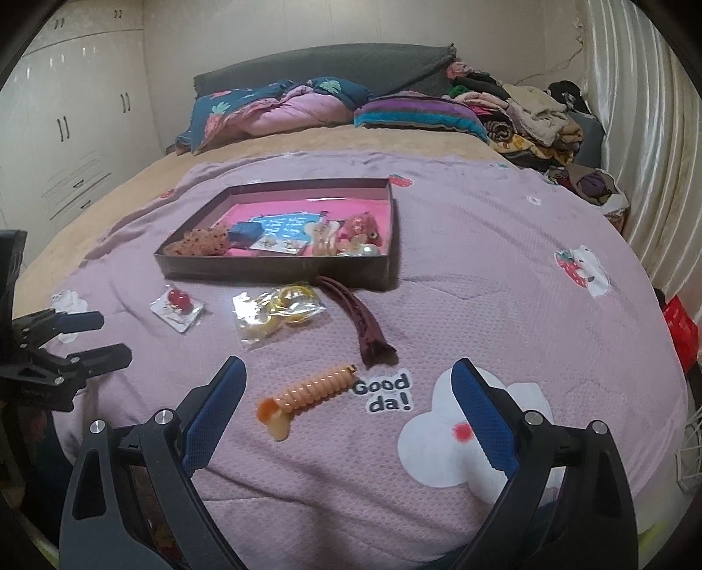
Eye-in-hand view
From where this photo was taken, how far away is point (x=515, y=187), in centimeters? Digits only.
46.4
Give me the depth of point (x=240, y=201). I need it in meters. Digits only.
0.463
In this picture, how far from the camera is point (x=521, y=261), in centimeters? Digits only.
28.0
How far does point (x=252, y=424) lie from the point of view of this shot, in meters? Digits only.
0.170
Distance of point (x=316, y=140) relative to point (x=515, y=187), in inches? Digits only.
29.1
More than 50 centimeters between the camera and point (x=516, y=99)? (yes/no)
yes
